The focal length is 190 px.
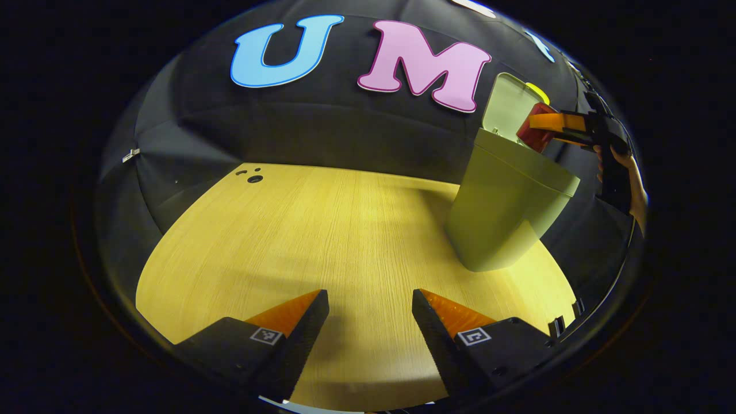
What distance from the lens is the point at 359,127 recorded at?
48.7cm

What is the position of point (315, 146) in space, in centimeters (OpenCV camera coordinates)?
(-16.7, -24.3, 53.4)

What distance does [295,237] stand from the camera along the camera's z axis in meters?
0.36

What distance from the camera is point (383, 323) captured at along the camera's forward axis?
237 millimetres

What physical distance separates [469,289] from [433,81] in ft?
1.93

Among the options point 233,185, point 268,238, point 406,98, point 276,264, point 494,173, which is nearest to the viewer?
point 494,173

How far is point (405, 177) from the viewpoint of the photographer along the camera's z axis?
651mm

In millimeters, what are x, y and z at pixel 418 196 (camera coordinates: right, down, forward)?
(158, -62, 562)

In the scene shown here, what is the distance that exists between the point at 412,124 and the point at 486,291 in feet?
1.73

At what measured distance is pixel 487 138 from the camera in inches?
10.45

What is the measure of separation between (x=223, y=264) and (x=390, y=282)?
0.32 metres

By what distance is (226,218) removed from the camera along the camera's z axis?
0.36m

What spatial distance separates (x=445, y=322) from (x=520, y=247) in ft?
1.07

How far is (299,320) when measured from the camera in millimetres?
92

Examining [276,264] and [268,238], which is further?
[268,238]

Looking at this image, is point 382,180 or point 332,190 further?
point 382,180

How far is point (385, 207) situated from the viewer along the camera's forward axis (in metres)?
0.48

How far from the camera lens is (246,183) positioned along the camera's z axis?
0.49m

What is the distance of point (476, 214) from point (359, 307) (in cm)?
29.0

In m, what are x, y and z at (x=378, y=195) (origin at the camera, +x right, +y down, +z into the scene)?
(0.028, -0.061, 0.532)

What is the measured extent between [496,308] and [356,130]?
2.042 feet

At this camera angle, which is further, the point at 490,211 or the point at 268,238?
the point at 268,238

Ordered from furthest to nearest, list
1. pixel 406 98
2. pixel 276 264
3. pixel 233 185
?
pixel 233 185 > pixel 406 98 > pixel 276 264
